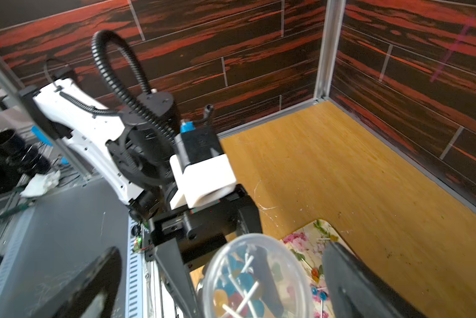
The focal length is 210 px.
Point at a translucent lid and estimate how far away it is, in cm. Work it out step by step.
Location: (280, 303)
Endpoints: (203, 279), (307, 279)
Size in the image = 307 - 203 = 104 px
True size ~ 5.2 cm
Depth = focal length * true size / size in the image = 210 * 5.2 / 104 = 10.5 cm
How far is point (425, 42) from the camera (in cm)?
49.8
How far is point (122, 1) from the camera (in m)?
0.552
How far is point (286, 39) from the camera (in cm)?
75.5
